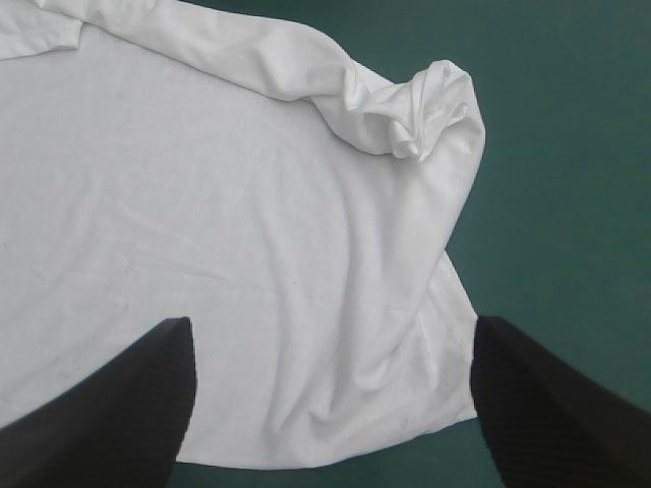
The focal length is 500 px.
Question: How far ahead of your fingertips is the cloth at column 206, row 167, counting only the way the gripper faces? I need it in inches.
Answer: 12.8

Question: Side offset from my fingertips to the cloth at column 206, row 167? I need it in inches. Positive means right.
Answer: -4.1

